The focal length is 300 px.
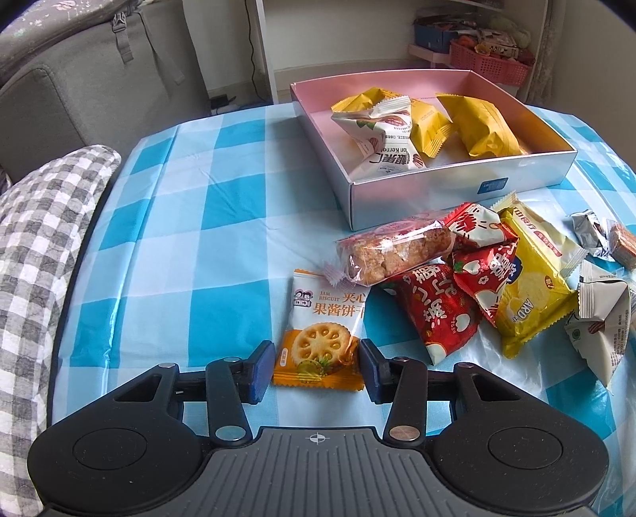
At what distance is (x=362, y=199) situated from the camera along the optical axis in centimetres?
19.2

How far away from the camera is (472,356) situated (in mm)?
161

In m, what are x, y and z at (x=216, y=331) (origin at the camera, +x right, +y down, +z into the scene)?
(-0.066, 0.036, 0.181)

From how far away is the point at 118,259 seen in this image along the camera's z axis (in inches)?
8.53

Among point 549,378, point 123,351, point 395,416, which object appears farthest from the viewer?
point 123,351

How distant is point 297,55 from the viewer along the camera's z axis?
977 mm

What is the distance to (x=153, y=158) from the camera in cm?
29.6

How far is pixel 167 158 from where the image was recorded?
29.2 cm

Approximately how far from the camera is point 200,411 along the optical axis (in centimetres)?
15.2

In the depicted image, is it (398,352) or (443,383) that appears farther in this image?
(398,352)

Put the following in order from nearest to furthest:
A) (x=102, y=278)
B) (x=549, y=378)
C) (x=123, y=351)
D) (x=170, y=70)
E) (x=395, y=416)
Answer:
1. (x=395, y=416)
2. (x=549, y=378)
3. (x=123, y=351)
4. (x=102, y=278)
5. (x=170, y=70)

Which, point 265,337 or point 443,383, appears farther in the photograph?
point 265,337

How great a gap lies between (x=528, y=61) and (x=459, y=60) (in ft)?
0.934

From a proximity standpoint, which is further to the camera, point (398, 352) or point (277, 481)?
point (398, 352)

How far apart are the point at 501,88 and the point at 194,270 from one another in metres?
1.226

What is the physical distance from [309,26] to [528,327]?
125.4 centimetres

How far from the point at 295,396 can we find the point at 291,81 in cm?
126.3

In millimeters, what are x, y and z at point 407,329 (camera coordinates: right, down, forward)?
(54, 34, 175)

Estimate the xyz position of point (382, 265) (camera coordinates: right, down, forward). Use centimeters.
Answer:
(3.5, -0.5, 16.1)

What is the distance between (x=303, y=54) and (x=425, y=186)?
1.159m

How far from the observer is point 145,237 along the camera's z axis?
0.227 meters

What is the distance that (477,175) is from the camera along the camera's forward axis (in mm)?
196

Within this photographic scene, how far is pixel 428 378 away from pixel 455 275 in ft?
0.239
